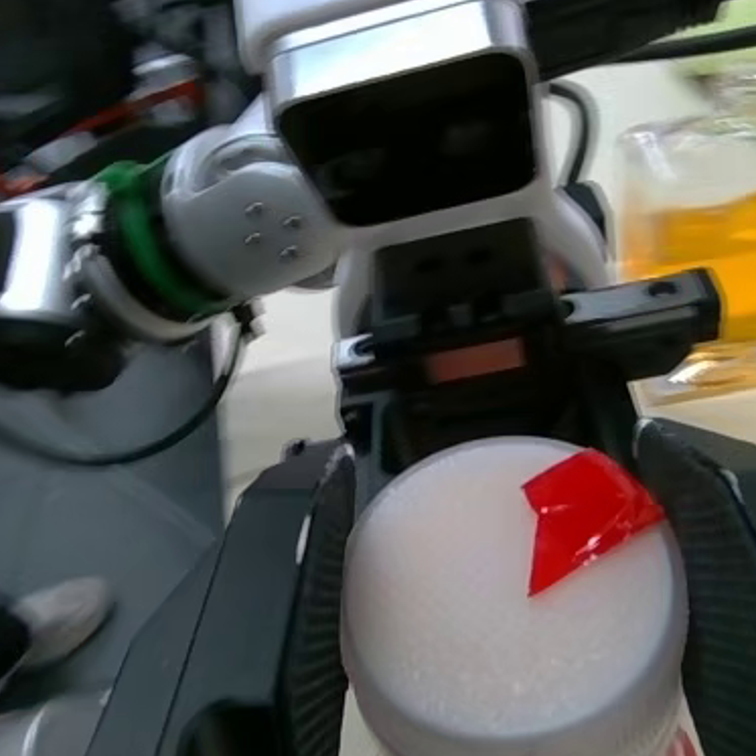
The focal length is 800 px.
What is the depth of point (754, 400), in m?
0.362
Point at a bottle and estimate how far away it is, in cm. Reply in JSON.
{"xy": [523, 712], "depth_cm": 7.5}
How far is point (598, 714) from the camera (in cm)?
7.5
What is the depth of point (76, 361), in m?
0.298
